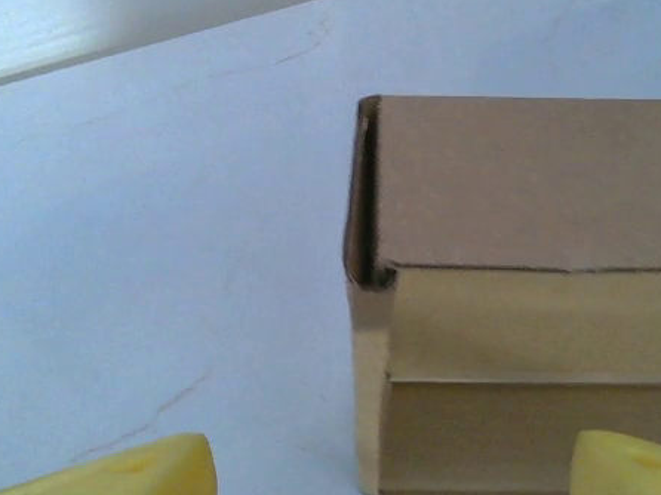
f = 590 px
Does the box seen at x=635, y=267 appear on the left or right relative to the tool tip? right
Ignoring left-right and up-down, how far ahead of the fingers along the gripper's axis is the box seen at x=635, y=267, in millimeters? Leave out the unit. 25
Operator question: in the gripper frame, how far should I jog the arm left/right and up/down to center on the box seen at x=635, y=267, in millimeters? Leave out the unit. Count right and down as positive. [44, -22]
